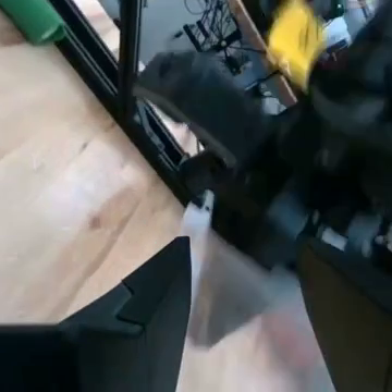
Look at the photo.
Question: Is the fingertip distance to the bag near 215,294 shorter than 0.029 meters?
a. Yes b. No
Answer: b

